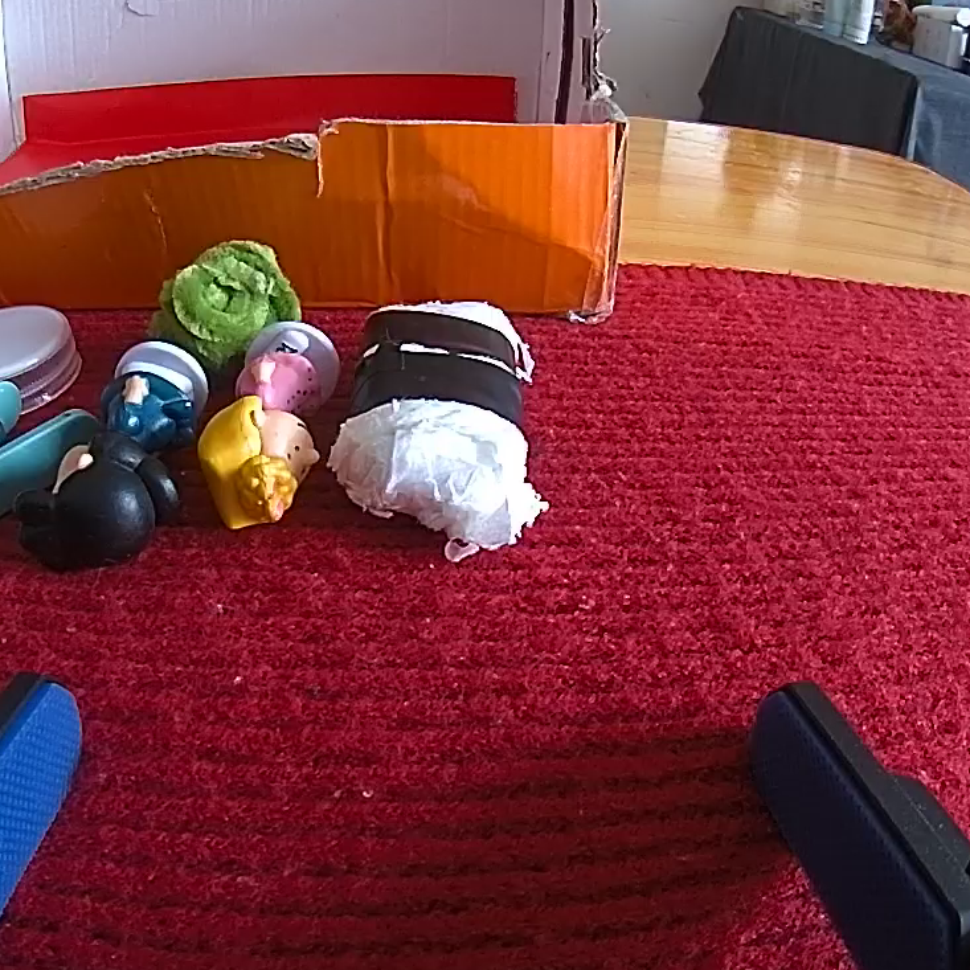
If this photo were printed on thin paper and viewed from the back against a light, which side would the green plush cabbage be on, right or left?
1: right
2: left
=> 1
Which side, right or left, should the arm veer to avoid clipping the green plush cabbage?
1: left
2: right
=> 2
